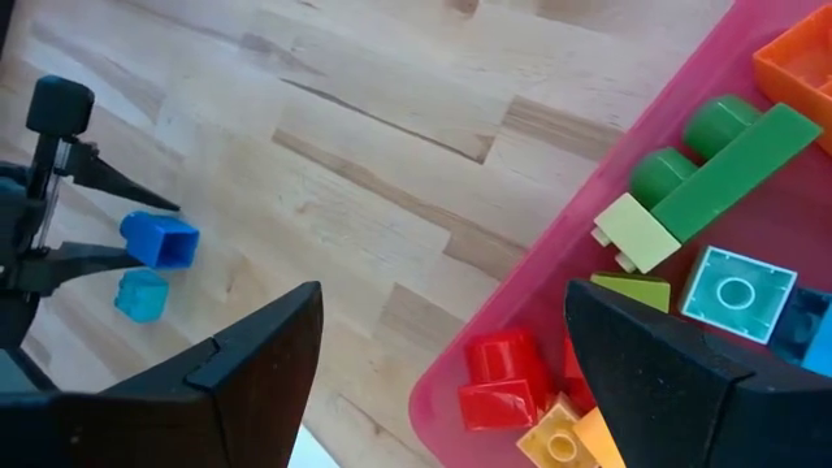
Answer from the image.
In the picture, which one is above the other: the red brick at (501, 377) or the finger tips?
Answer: the finger tips
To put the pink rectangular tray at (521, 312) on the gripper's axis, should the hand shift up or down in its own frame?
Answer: down
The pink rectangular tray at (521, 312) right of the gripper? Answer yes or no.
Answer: yes
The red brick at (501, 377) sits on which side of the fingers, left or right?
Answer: right
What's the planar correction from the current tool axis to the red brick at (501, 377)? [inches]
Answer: right 1.1 in / down 2.7 in
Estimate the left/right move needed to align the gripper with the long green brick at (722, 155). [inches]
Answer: right 4.5 in
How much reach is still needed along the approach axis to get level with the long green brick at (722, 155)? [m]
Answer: 0.077 m
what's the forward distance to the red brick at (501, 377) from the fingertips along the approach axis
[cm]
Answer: 5.6 cm
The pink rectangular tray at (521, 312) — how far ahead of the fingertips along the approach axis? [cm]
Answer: 10.9 cm
